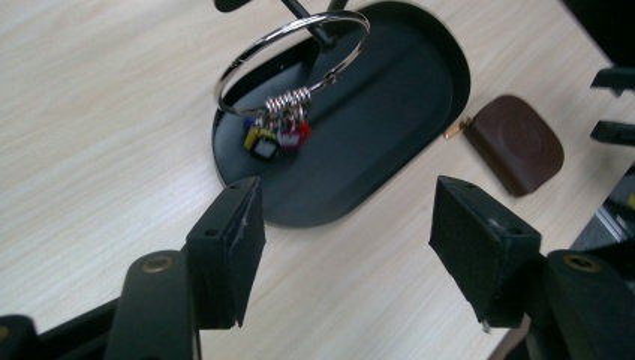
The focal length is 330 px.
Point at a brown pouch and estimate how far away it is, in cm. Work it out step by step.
Pixel: (509, 135)
Edge pixels: (479, 113), (550, 176)
Span in the image = sqrt((550 - 479)^2 + (176 - 113)^2) = 95 px
Actual span ≈ 10.6 cm
Depth = focal length * actual span / span in the image = 330 * 10.6 / 95 = 36.8 cm
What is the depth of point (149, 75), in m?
0.292
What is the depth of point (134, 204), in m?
0.266
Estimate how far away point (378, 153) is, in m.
0.333
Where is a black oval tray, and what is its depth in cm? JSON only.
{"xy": [396, 99], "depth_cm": 35.2}
